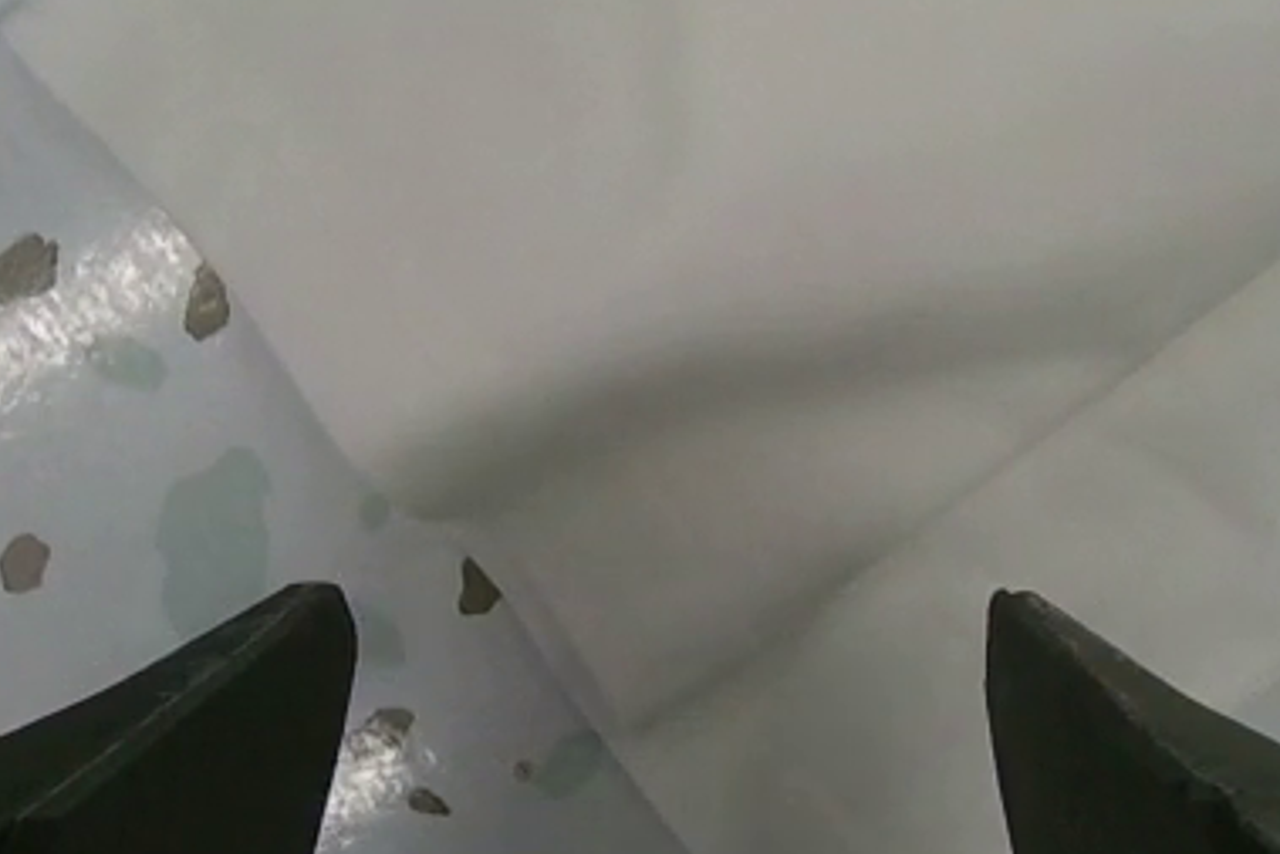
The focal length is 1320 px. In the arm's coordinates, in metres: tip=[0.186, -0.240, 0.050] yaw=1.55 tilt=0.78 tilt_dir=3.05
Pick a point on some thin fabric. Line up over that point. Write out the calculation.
Thin fabric: pixel (862, 106)
Going straight down, the gripper lands at: (656, 556)
Gap right in the picture ≈ 0.029 m
Gap up in the picture ≈ 0.063 m
Picture right, in the arm's axes = (cos(yaw), sin(yaw)) = (cos(1.55), sin(1.55)) = (0.021, 1.000)
Picture up, in the arm's axes = (-sin(yaw), cos(yaw)) = (-1.000, 0.021)
Move = gap right × picture right + gap up × picture up = 0.029 × (0.021, 1.000) + 0.063 × (-1.000, 0.021) = (-0.062, 0.030) m
Goal = tip + move = (0.186, -0.240) + (-0.062, 0.030) = (0.124, -0.210) m
Length of the move = √((-0.062)² + 0.030²) = 0.069 m
Lined up already (within 0.02 m)? 0.069 ≥ 0.02, so no
